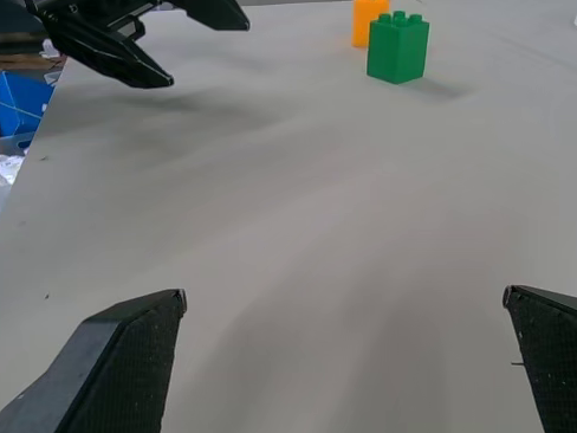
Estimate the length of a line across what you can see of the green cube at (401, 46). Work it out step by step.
True span ≈ 4.2 cm
Edge pixels: (369, 44), (426, 49)
Span in the image = √((426 − 369)² + (49 − 44)²) = 57 px
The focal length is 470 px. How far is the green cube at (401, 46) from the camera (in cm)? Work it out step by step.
Distance from the camera = focal length × true span / span in the image = 470 × 4.2 / 57 = 34.6 cm
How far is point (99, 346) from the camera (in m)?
0.069
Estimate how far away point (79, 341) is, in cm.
7.0
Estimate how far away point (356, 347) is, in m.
0.146
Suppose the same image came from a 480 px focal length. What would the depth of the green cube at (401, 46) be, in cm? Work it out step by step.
Distance from the camera = focal length × true span / span in the image = 480 × 4.2 / 57 = 35.4 cm
